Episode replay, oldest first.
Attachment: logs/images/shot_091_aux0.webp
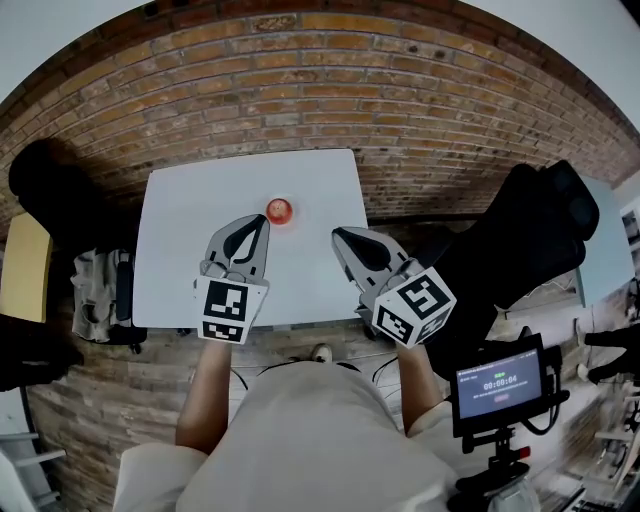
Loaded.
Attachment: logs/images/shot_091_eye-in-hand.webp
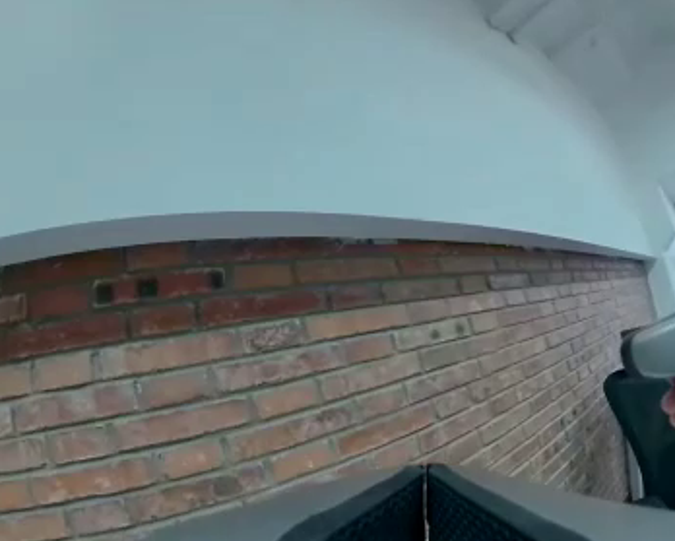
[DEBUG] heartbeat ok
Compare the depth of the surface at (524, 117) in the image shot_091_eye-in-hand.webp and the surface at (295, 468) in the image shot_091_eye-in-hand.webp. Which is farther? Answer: The surface at (524, 117) in the image shot_091_eye-in-hand.webp.
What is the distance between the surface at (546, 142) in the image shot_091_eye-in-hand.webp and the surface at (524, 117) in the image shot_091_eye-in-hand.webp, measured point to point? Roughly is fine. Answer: 14 centimetres.
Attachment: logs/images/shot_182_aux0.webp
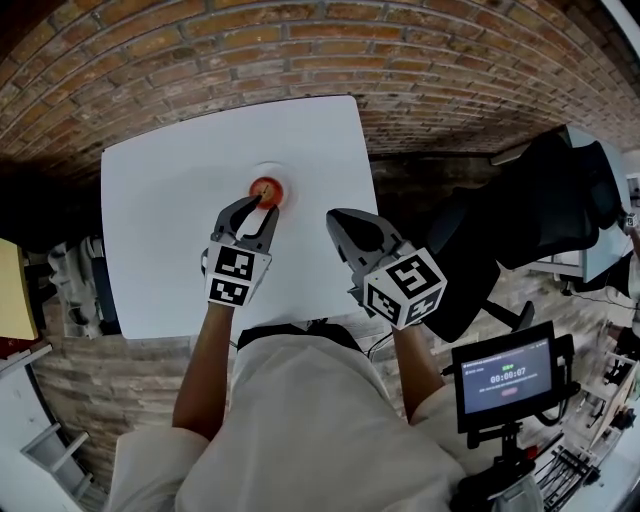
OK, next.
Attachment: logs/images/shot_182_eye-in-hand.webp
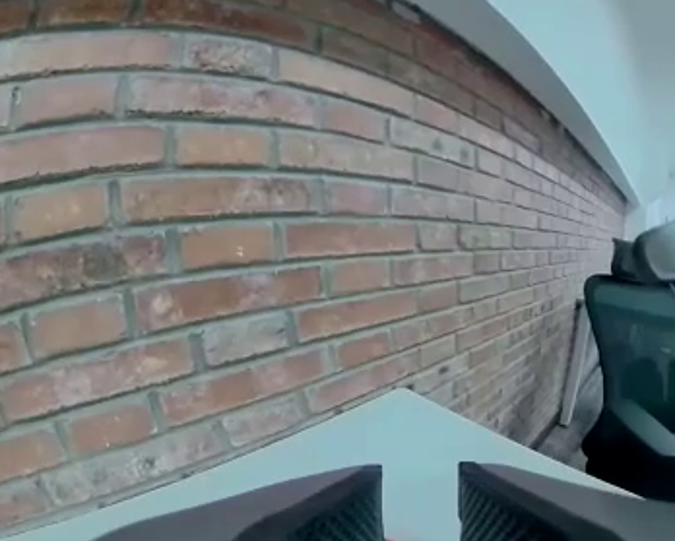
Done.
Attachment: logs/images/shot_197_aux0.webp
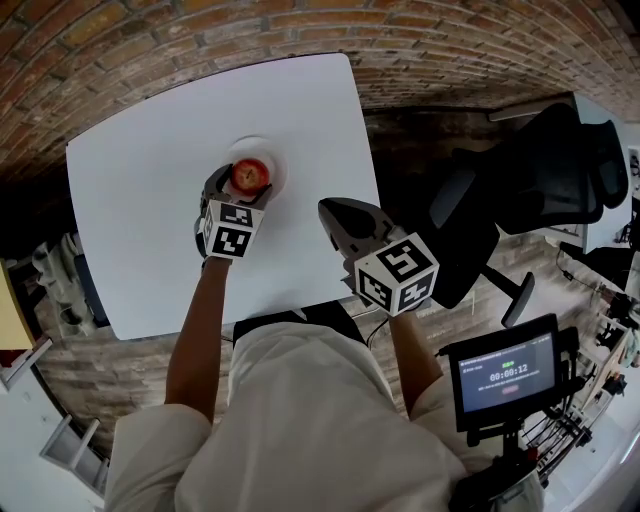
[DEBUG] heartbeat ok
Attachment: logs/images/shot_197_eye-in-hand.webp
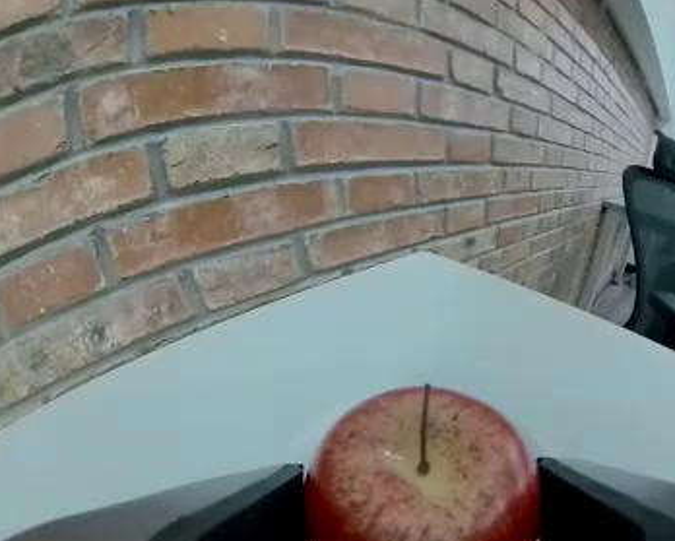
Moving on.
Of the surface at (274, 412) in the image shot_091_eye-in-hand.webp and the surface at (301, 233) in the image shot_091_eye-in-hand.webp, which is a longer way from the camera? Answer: The surface at (301, 233) in the image shot_091_eye-in-hand.webp.
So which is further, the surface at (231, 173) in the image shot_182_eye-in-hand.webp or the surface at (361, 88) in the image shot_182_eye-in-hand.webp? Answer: The surface at (361, 88) in the image shot_182_eye-in-hand.webp.
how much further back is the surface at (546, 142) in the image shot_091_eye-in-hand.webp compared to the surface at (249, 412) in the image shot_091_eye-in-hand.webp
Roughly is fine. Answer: 55 centimetres.
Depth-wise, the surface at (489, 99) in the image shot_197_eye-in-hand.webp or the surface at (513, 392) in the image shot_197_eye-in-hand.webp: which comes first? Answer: The surface at (513, 392) in the image shot_197_eye-in-hand.webp.
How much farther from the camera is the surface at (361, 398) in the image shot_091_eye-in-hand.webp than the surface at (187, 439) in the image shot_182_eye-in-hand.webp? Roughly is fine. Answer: 21 centimetres.
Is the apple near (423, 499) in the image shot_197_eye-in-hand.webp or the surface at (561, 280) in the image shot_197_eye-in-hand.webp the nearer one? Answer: The apple near (423, 499) in the image shot_197_eye-in-hand.webp.
